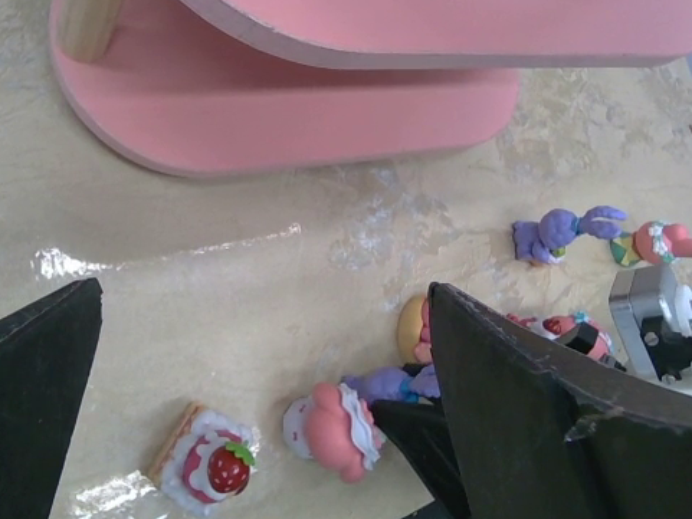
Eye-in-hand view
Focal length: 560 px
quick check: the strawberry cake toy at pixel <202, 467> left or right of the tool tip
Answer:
left
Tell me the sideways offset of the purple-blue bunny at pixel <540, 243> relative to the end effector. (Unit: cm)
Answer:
right: 22.1
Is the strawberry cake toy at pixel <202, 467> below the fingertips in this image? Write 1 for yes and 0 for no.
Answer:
1
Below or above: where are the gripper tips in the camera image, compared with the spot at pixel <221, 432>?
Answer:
above
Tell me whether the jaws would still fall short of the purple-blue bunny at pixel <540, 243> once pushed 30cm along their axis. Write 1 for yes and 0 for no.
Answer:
0
